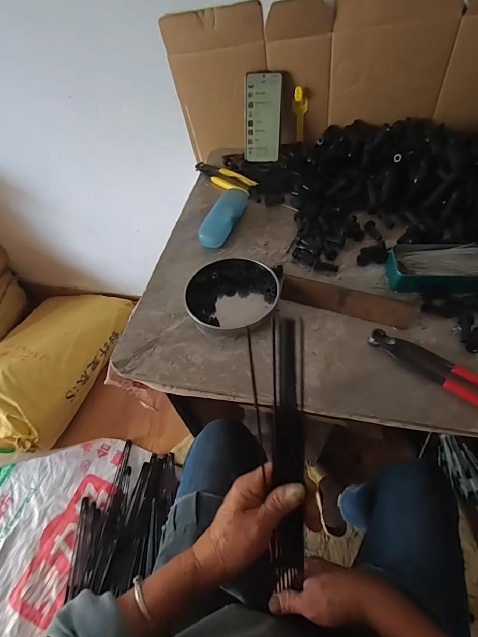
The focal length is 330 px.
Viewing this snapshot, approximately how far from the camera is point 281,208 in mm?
636

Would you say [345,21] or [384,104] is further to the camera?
[384,104]

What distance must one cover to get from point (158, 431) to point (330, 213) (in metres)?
0.97

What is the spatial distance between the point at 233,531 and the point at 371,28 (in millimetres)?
785

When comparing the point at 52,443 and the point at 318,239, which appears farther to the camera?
the point at 52,443

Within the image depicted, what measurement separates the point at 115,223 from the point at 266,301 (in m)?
1.35

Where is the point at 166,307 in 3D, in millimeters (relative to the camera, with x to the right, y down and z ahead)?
(-115, -17, 517)

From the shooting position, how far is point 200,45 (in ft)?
2.09

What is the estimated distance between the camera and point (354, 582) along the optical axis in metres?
0.36

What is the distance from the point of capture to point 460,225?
0.54 meters

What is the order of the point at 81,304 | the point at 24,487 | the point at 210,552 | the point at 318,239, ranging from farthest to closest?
the point at 81,304
the point at 24,487
the point at 318,239
the point at 210,552

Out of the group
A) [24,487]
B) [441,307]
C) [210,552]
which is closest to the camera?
[210,552]

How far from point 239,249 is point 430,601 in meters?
0.58

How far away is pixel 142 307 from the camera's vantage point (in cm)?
52.3

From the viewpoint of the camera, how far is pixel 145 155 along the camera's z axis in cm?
148.7

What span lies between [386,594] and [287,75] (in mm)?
829

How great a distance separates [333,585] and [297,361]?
0.940 ft

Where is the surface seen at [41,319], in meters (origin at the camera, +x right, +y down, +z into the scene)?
(-0.807, 0.003, 1.338)

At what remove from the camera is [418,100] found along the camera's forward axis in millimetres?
638

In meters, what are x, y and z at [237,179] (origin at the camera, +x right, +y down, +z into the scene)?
(-0.003, -0.296, 0.699)

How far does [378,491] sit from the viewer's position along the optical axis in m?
0.59

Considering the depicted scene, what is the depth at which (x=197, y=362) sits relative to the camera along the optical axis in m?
0.45

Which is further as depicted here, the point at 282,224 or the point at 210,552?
the point at 282,224
